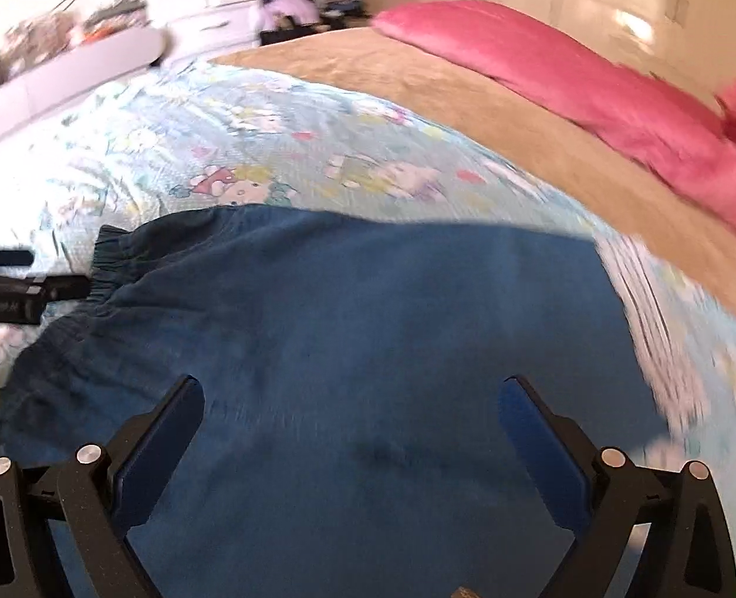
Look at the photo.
Input: Is the bed seen at x=407, y=75 less than 150 cm from the camera? Return a boolean.
Output: True
Input: Point x=254, y=34 or the elastic waistband seen at x=104, y=264, which one's closer? Reply in plain English.
Output: Between the elastic waistband seen at x=104, y=264 and point x=254, y=34, the one that comes first in depth is the elastic waistband seen at x=104, y=264.
Input: Does the blue pants seen at x=347, y=352 sit beyond the 30 cm mark from the camera? Return a boolean.
Output: False
Input: So how far is point x=145, y=152 from the bed seen at x=407, y=75? Reply in plain English.
Output: As the crow flies, point x=145, y=152 to the bed seen at x=407, y=75 is 54.1 cm.
Input: Quick check: how far is point x=384, y=47 from point x=587, y=263? Reply in plain English.
Output: The straight-line distance between point x=384, y=47 and point x=587, y=263 is 89.0 cm.
